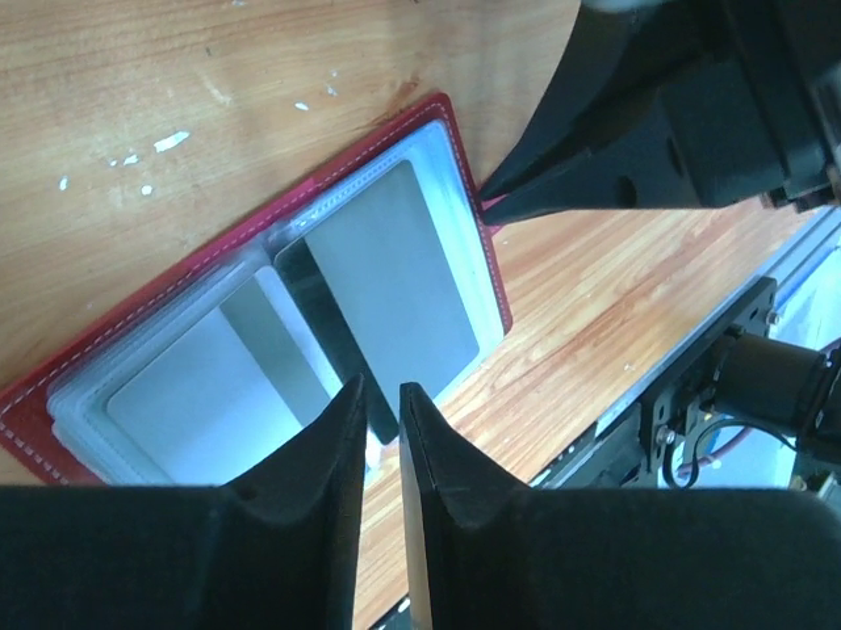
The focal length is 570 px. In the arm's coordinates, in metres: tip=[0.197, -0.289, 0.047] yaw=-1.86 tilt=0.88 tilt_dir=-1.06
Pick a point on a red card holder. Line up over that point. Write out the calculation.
Red card holder: at (17, 420)
Where the gripper would land: (323, 361)
Gap right in the image ≈ -0.078 m
Gap up in the image ≈ 0.001 m
Image right, in the arm's axes = (cos(yaw), sin(yaw)) = (cos(-1.86), sin(-1.86)) = (-0.285, -0.958)
Image up, in the arm's axes = (-sin(yaw), cos(yaw)) = (0.958, -0.285)
Move = gap right × image right + gap up × image up = -0.078 × (-0.285, -0.958) + 0.001 × (0.958, -0.285) = (0.023, 0.074) m
Target = tip + move = (0.197, -0.289) + (0.023, 0.074) = (0.220, -0.215) m
Length of the move = √(0.023² + 0.074²) = 0.077 m
Lined up before moving (within 0.02 m)? 0.077 ≥ 0.02, so no
